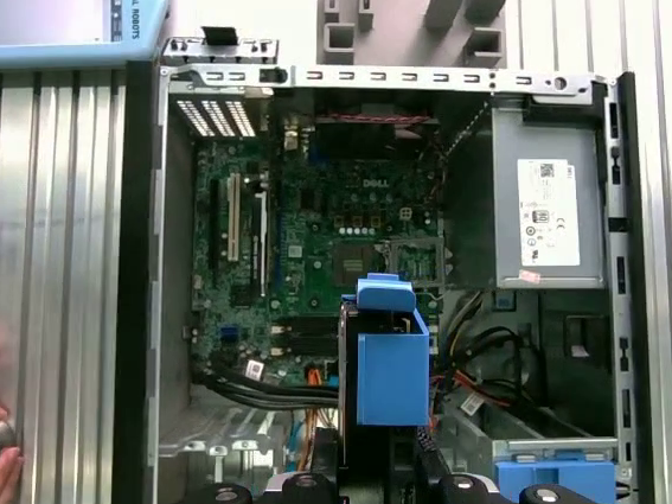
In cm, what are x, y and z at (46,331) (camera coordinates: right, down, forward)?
(-29.3, 8.0, 47.6)

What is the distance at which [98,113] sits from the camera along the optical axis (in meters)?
0.500

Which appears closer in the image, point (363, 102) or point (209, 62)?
point (363, 102)

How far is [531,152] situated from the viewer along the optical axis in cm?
34.0

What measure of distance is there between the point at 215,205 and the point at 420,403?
0.378 meters

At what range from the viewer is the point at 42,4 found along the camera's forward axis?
19.12 inches

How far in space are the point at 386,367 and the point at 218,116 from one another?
34.5cm

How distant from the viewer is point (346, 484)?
135mm

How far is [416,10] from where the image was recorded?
0.507 m

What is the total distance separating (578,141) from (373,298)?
0.282 m

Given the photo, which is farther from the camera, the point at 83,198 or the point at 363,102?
the point at 83,198

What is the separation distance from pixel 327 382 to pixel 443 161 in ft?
0.805

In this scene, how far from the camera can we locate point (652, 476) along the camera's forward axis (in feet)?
0.999

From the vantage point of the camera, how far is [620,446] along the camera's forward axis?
31.0 centimetres

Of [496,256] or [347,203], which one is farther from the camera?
[347,203]

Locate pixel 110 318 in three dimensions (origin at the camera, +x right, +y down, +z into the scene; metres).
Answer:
(-0.228, 0.067, 0.478)

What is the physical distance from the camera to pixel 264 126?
438 millimetres
